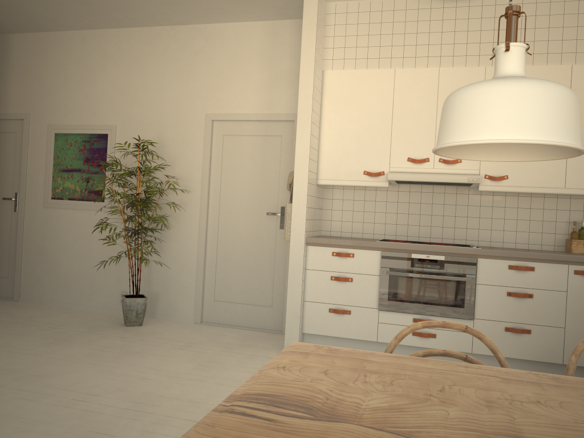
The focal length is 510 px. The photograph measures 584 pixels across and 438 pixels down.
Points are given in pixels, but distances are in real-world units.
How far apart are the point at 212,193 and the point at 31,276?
7.41 feet

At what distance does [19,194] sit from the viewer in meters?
5.49

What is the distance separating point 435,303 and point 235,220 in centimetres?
203

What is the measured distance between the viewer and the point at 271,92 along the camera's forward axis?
15.5ft

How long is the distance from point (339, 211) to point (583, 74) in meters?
2.15

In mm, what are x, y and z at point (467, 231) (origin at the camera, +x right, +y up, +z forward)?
(1471, -138, 4229)

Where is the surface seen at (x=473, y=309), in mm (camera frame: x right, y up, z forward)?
(1314, -687, 3671)

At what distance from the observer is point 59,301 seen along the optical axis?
5.30 m

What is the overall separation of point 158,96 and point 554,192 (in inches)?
144

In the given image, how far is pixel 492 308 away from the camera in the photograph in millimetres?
3648

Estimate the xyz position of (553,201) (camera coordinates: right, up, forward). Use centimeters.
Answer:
(210, 11, 406)

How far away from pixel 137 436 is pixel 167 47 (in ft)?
12.4

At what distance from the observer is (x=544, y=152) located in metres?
0.88

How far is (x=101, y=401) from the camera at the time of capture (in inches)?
111

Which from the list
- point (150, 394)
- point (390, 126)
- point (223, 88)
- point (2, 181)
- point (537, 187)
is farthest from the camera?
point (2, 181)

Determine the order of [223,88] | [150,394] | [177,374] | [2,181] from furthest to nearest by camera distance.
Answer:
[2,181] > [223,88] > [177,374] > [150,394]

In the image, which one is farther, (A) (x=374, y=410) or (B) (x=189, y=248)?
(B) (x=189, y=248)

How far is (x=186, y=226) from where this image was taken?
4920 mm

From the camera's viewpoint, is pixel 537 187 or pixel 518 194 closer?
pixel 537 187

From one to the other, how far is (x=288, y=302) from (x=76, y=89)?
3255 mm

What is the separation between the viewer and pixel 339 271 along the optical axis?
156 inches

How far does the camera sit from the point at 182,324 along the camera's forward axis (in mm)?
4802

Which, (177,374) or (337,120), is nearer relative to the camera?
(177,374)
